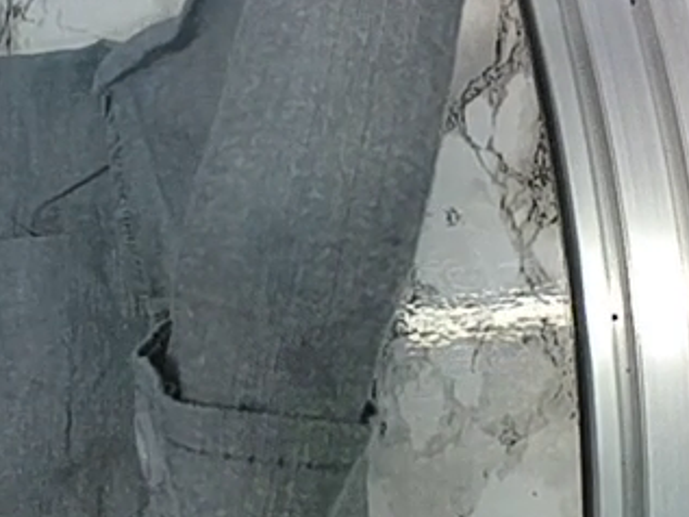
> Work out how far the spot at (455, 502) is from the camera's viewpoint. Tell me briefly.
Roughly 233 mm from the viewpoint.
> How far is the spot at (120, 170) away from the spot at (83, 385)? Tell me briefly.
~75 mm
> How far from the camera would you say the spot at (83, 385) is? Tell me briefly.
Maybe 234 mm.
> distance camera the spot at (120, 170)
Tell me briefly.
242 mm or so.
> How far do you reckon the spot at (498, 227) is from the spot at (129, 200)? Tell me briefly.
~125 mm
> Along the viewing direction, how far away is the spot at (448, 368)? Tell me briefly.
Close to 238 mm.
